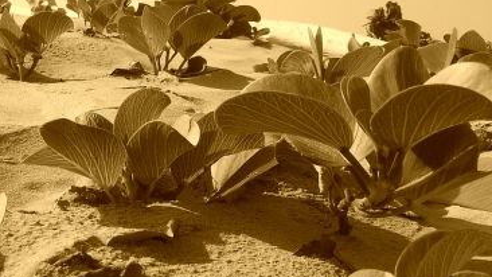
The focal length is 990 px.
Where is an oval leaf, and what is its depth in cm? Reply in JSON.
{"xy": [88, 149], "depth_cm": 72.1}
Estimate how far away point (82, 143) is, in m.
0.715
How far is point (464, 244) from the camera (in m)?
0.524
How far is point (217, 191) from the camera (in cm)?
79.0
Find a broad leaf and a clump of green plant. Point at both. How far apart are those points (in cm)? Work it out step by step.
Broad leaf: pixel (284, 116), depth ≈ 60.9 cm
Clump of green plant: pixel (385, 132), depth ≈ 60.2 cm
Gap across the image ≈ 6.2 cm
Depth gap = 60.9 - 60.2 = 0.7 cm
Distance = √(gap across the image² + depth gap²) = √(6.2² + 0.7²) = 6.2 cm
